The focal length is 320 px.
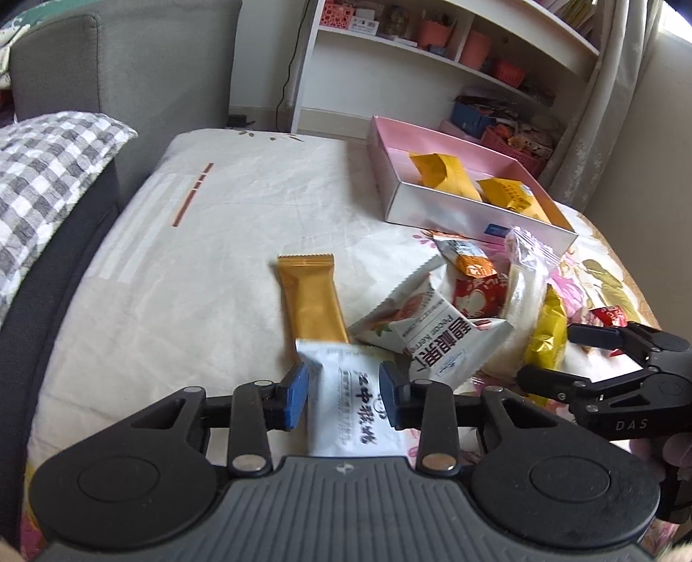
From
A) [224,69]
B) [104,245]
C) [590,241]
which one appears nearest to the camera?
[104,245]

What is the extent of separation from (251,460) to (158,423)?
1.40 inches

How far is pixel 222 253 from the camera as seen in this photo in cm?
23.4

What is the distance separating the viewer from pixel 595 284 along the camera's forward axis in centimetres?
35.0

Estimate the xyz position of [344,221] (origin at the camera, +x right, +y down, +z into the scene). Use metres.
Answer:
(0.001, -0.066, 0.291)

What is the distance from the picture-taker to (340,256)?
26.0 centimetres

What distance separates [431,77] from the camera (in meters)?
1.024

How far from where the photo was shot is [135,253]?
0.705ft

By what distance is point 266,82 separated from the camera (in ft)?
3.112

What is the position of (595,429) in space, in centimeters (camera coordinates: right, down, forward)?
(13.0, 7.0, 11.7)

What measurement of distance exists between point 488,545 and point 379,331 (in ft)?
0.521

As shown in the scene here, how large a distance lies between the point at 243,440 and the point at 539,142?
116.9 cm

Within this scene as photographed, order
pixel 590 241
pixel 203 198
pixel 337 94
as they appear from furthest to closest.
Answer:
pixel 337 94
pixel 590 241
pixel 203 198

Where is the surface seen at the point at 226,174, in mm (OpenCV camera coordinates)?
(-120, -124, 301)

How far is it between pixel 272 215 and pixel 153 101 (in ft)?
1.187

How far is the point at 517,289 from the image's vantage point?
0.702 ft

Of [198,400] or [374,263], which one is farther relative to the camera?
[374,263]

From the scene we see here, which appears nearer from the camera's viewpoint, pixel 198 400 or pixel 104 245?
pixel 198 400

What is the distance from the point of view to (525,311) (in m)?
0.210

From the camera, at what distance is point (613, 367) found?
0.250 m

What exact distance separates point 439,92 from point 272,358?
51.28 inches

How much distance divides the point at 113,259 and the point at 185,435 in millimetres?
210

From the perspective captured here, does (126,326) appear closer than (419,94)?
Yes
